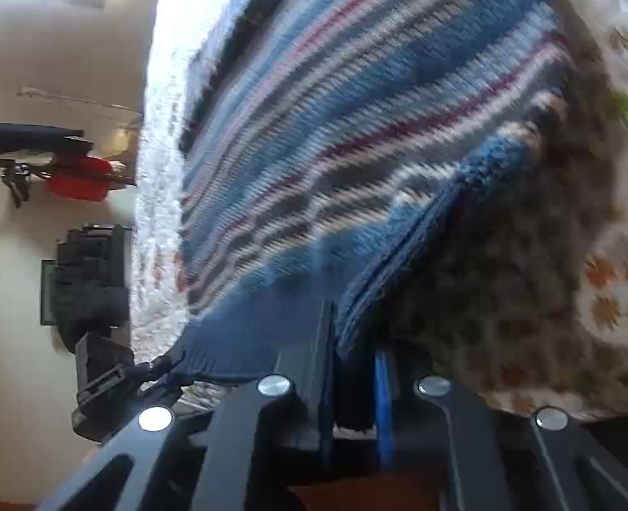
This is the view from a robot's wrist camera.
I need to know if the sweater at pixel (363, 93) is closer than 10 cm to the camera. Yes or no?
No.
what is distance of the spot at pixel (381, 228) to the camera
Approximately 22.7 cm.
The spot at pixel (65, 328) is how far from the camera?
Approximately 171.5 cm.
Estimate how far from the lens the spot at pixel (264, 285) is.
Approximately 34.0 cm.
